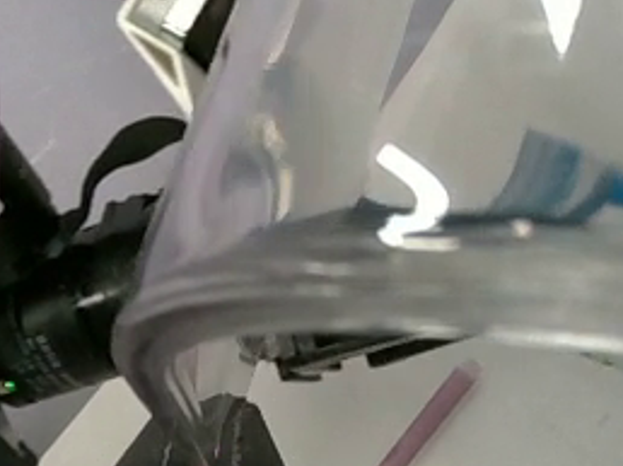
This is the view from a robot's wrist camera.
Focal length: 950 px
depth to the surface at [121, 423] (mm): 678
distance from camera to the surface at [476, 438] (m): 0.486
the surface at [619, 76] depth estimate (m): 0.540
